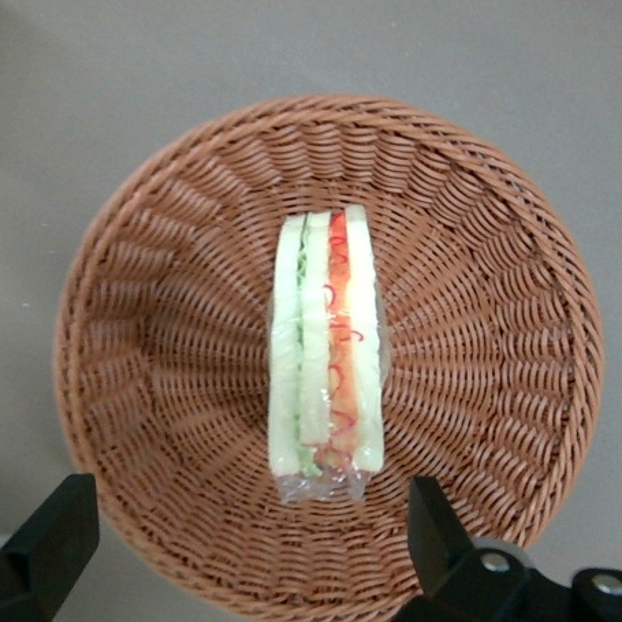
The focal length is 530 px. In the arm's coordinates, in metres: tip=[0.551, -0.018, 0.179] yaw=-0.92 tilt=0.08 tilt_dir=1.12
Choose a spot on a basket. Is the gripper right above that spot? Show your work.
Basket: pixel (171, 321)
Going straight down, the gripper lands at: (270, 432)
Error right in the picture ≈ -0.069 m
Error up in the picture ≈ 0.033 m
Picture right, in the arm's axes = (cos(yaw), sin(yaw)) = (cos(-0.92), sin(-0.92)) = (0.606, -0.796)
Picture up, in the arm's axes = (-sin(yaw), cos(yaw)) = (0.796, 0.606)
Move = error right * picture right + error up * picture up = -0.069 * (0.606, -0.796) + 0.033 * (0.796, 0.606) = (-0.016, 0.075) m
Goal = tip + move = (0.551, -0.018) + (-0.016, 0.075) = (0.535, 0.057) m
Distance to move = sqrt((-0.016)^2 + 0.075^2) = 0.077 m
Lined up (within 0.02 m)? 0.077 >= 0.02, so no
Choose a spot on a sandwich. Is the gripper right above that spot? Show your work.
Sandwich: pixel (326, 356)
Going straight down, the gripper lands at: (270, 432)
Error right in the picture ≈ 0.023 m
Error up in the picture ≈ 0.027 m
Picture right, in the arm's axes = (cos(yaw), sin(yaw)) = (cos(-0.92), sin(-0.92)) = (0.606, -0.796)
Picture up, in the arm's axes = (-sin(yaw), cos(yaw)) = (0.796, 0.606)
Move = error right * picture right + error up * picture up = 0.023 * (0.606, -0.796) + 0.027 * (0.796, 0.606) = (0.035, -0.002) m
Goal = tip + move = (0.551, -0.018) + (0.035, -0.002) = (0.586, -0.020) m
Distance to move = sqrt(0.035^2 + (-0.002)^2) = 0.035 m
Lined up (within 0.02 m)? 0.035 >= 0.02, so no
